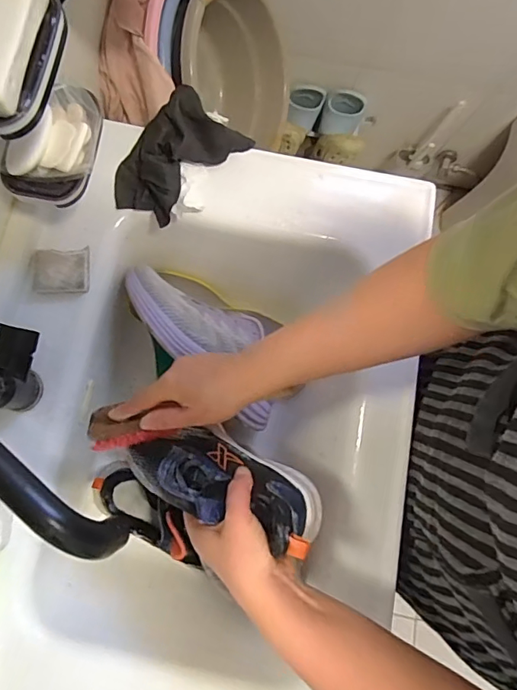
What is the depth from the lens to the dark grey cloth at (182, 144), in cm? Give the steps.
Opposite edges: (203, 108), (116, 208)
True size across the view ≈ 16.4 cm
Size in the image = √((203 - 116)² + (208 - 108)²) = 133 px
Focal length ≈ 470 px
Distance = focal length × true size / size in the image = 470 × 16.4 / 133 = 58.0 cm
